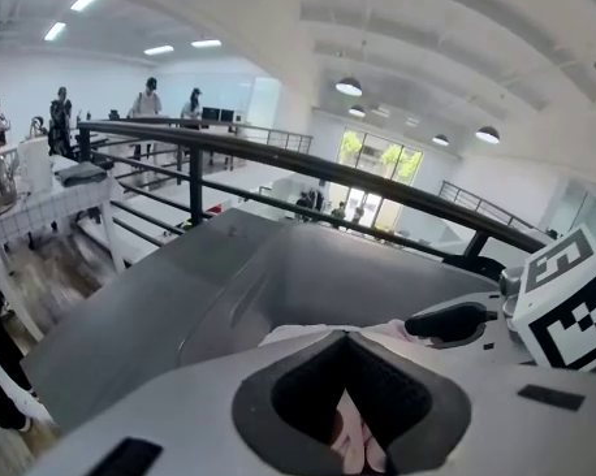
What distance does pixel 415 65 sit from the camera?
2.948 m

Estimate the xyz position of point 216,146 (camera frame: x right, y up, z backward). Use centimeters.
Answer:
(-35.3, 37.8, -78.3)

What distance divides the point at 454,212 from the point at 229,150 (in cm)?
95.8

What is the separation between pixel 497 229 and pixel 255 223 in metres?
1.013

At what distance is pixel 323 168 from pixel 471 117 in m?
6.161

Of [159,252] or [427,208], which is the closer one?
[159,252]

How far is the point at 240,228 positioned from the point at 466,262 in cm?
86.5

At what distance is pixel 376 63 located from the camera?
3478mm

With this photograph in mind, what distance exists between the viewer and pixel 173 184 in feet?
8.504

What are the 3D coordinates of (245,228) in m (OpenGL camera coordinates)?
(-0.180, 0.033, -0.677)

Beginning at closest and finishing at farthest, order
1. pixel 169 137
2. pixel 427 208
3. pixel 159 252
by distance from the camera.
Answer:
pixel 159 252 < pixel 427 208 < pixel 169 137

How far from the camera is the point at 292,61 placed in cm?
348.0

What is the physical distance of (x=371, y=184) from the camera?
68.4cm

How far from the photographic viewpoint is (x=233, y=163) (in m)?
3.899

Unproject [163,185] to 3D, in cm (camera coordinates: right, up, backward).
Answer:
(-184.5, 68.8, -247.7)

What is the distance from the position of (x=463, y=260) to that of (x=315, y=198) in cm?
740.2

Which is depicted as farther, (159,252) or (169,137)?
(169,137)

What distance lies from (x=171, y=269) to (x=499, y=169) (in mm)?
6377

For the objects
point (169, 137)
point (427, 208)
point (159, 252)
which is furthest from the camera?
point (169, 137)

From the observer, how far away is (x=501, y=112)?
258.2cm

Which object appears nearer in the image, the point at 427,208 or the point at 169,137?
the point at 427,208

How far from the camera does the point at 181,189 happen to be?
2592 mm

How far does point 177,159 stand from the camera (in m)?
2.400
